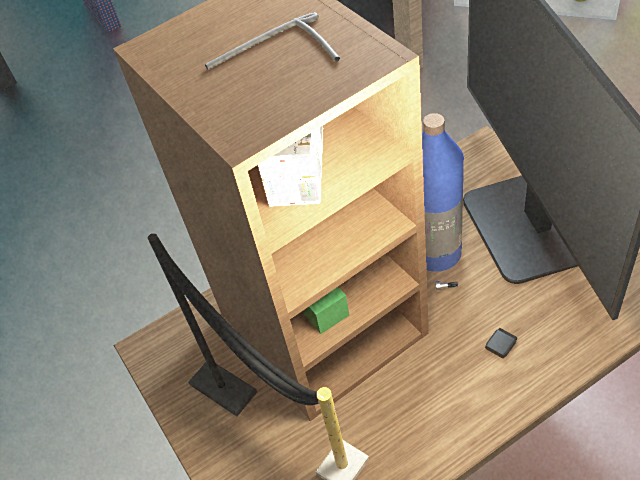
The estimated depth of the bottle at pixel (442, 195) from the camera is 1.19m.
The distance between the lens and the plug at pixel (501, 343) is 1.23m.
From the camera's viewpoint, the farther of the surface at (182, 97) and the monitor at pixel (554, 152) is the monitor at pixel (554, 152).
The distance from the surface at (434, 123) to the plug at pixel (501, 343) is 0.37m.
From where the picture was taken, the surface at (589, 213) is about 1.10m away.
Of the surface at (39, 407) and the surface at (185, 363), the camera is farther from the surface at (39, 407).
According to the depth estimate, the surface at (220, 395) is 1.23m from the camera.
